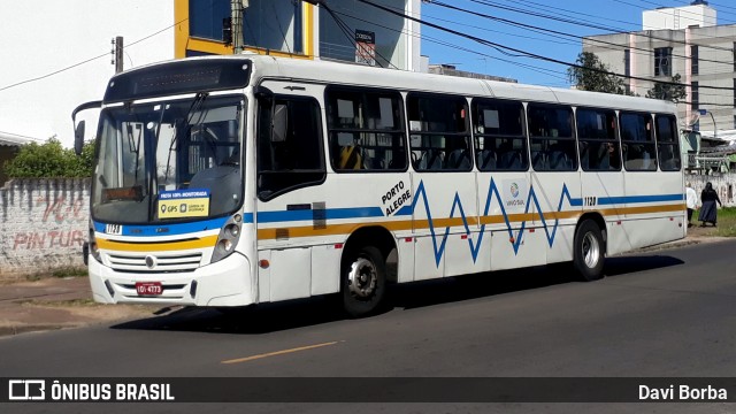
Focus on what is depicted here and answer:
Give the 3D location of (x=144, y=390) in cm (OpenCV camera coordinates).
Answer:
(-201, 165, 854)

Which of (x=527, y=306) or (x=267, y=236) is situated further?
(x=527, y=306)

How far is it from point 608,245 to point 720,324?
5775 millimetres

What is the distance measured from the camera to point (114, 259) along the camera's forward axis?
1177 centimetres

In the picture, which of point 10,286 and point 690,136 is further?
point 690,136

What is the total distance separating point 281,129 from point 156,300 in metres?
2.52

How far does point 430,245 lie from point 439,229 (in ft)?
1.03

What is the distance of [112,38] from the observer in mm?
28516

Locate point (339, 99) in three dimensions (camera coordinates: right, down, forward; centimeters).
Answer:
(-37, -141, 1250)

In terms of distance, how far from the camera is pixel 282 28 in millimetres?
31531

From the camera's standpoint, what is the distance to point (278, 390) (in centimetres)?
828

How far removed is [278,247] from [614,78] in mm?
50025

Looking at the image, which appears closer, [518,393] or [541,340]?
[518,393]

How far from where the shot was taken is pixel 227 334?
467 inches

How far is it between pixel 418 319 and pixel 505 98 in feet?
14.4

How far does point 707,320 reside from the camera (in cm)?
1210

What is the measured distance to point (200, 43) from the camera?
28.5 meters

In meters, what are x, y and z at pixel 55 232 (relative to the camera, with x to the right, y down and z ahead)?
(-6.02, 0.50, 18.34)

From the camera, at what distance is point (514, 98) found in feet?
50.6

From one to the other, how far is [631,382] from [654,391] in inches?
13.3

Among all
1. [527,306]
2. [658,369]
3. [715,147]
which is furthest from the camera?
[715,147]

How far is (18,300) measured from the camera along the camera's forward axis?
15.1 meters

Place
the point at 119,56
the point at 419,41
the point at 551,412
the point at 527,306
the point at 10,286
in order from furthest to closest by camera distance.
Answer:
the point at 419,41, the point at 119,56, the point at 10,286, the point at 527,306, the point at 551,412
